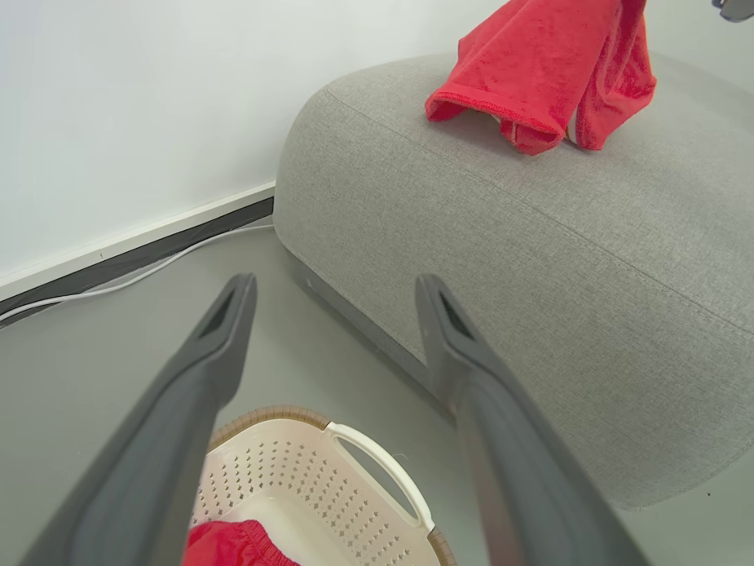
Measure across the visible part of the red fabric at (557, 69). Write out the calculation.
Actual size ≈ 17.1 cm
Opposite edges: (454, 69), (650, 69)
Size in the image = 650 - 454 = 196 px
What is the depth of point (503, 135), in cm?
36.3
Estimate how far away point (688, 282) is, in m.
0.28
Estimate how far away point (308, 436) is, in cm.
34.0
